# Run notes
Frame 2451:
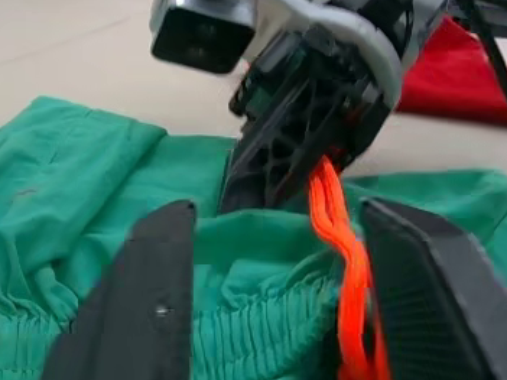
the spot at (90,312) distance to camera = 67 mm
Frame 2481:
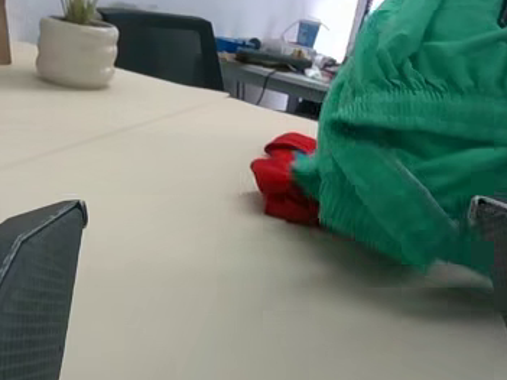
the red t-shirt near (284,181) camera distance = 423 mm
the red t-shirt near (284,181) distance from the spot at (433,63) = 140 mm
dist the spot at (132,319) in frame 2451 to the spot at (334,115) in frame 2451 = 171 mm
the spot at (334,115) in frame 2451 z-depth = 224 mm
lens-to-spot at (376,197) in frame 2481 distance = 330 mm
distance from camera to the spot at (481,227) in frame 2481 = 103 mm
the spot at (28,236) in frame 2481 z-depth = 76 mm
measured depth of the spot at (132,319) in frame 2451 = 64 mm
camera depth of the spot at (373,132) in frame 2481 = 340 mm
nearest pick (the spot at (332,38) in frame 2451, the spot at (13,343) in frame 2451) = the spot at (13,343) in frame 2451
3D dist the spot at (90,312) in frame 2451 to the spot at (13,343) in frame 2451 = 97 mm
